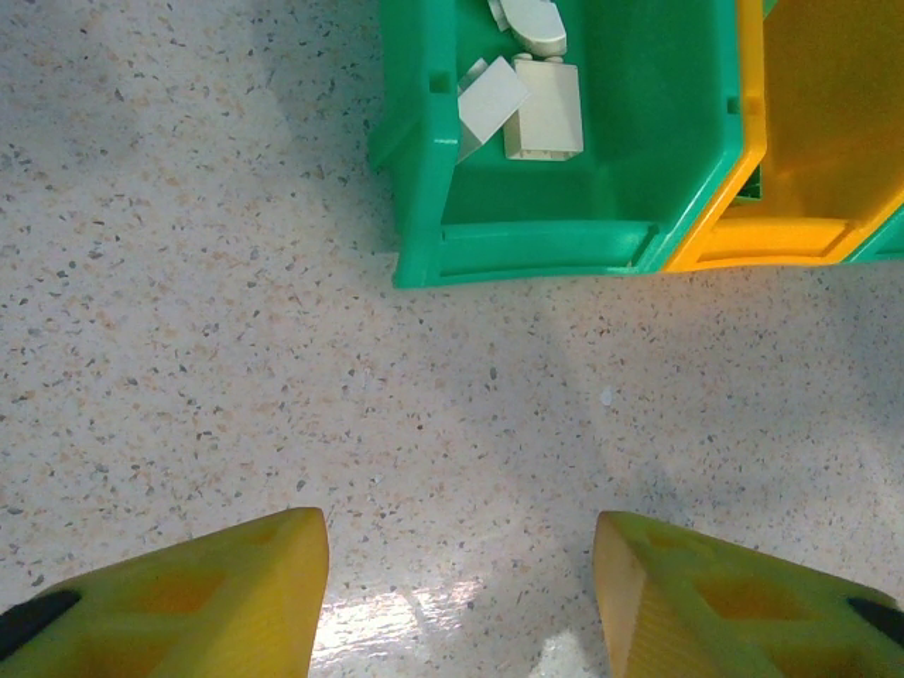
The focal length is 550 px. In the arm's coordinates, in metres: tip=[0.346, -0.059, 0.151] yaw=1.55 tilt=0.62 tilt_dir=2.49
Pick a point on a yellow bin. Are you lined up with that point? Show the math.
Yellow bin: at (834, 163)
Spot straight below the gripper: (325, 428)
Gap right in the picture ≈ 0.249 m
Gap up in the picture ≈ 0.128 m
Picture right, in the arm's axes = (cos(yaw), sin(yaw)) = (cos(1.55), sin(1.55)) = (0.021, 1.000)
Picture up, in the arm's axes = (-sin(yaw), cos(yaw)) = (-1.000, 0.021)
Move = gap right · picture right + gap up · picture up = 0.249 · (0.021, 1.000) + 0.128 · (-1.000, 0.021) = (-0.123, 0.252) m
New position = tip + move = (0.346, -0.059) + (-0.123, 0.252) = (0.223, 0.193) m
Length of the move = √((-0.123)² + 0.252²) = 0.280 m
Lined up (within 0.02 m)? 0.280 ≥ 0.02, so no
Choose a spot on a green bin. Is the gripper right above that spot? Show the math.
Green bin: at (682, 154)
Spot straight below the gripper: (325, 428)
Gap right in the picture ≈ 0.126 m
Gap up in the picture ≈ 0.108 m
Picture right, in the arm's axes = (cos(yaw), sin(yaw)) = (cos(1.55), sin(1.55)) = (0.021, 1.000)
Picture up, in the arm's axes = (-sin(yaw), cos(yaw)) = (-1.000, 0.021)
Move = gap right · picture right + gap up · picture up = 0.126 · (0.021, 1.000) + 0.108 · (-1.000, 0.021) = (-0.105, 0.128) m
New position = tip + move = (0.346, -0.059) + (-0.105, 0.128) = (0.241, 0.069) m
Length of the move = √((-0.105)² + 0.128²) = 0.166 m
Lined up (within 0.02 m)? 0.166 ≥ 0.02, so no
